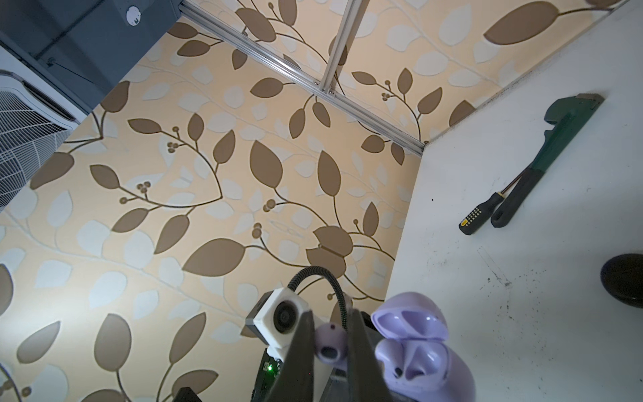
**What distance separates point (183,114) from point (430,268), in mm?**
797 mm or so.

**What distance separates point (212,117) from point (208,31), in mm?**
307 mm or so.

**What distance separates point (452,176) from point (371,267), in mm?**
352 mm or so.

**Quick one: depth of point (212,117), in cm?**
Around 70.6 cm.

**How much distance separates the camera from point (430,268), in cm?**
Maybe 51.8 cm.

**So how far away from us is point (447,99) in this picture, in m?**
Depth: 0.666 m.

